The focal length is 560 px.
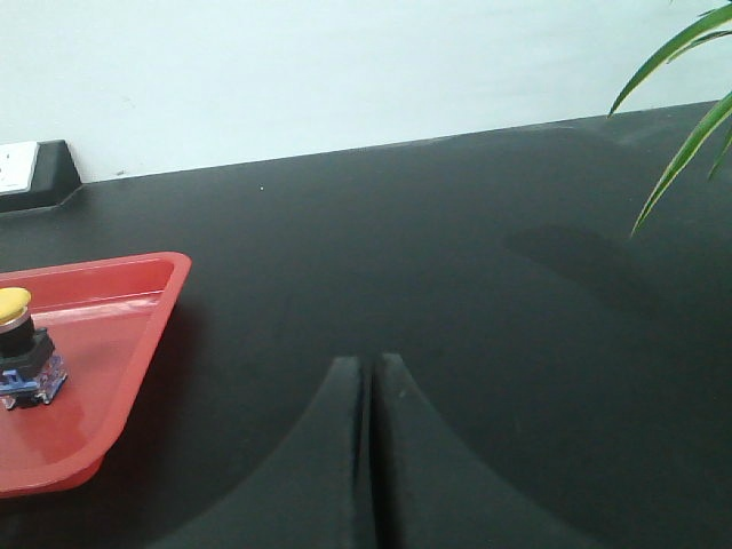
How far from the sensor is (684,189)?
0.60 meters

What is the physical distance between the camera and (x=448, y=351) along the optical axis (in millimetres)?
399

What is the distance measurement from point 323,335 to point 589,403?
7.55 inches

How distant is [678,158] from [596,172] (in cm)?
20.9

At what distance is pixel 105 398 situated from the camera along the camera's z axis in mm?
391

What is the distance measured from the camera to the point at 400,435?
0.279 feet

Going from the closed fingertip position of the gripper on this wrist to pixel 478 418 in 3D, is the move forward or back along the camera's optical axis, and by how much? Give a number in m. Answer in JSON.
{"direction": "forward", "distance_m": 0.220}

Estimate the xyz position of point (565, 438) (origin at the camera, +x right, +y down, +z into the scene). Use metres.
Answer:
(0.110, 0.101, 0.320)

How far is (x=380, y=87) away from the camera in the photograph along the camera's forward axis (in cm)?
82.4

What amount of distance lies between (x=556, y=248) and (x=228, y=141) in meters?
0.53

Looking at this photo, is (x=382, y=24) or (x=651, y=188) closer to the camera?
(x=651, y=188)

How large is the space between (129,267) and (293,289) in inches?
5.92

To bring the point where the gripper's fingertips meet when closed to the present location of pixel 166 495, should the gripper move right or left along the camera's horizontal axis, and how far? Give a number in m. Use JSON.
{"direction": "left", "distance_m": 0.112}

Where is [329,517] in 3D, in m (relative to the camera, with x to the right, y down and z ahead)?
(-0.004, 0.029, 0.063)

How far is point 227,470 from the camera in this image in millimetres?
326

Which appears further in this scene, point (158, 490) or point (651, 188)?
point (651, 188)

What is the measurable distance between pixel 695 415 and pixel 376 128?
24.59 inches

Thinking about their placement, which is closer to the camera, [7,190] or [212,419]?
[212,419]

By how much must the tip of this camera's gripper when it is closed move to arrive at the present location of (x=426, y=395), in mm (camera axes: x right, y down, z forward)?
(37, 57, 241)

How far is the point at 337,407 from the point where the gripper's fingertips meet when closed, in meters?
0.03

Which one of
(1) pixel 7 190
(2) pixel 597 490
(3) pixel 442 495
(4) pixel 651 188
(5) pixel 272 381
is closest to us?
(3) pixel 442 495

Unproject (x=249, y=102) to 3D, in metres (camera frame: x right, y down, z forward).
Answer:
(-0.172, -0.227, 0.821)

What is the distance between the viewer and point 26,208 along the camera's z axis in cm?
77.2

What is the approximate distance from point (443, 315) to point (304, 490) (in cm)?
37.6

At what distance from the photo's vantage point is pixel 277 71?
80.2 cm

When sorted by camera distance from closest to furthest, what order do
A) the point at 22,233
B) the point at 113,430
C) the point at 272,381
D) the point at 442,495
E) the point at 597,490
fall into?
the point at 442,495 < the point at 597,490 < the point at 113,430 < the point at 272,381 < the point at 22,233

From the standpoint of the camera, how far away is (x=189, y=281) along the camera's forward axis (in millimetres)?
533
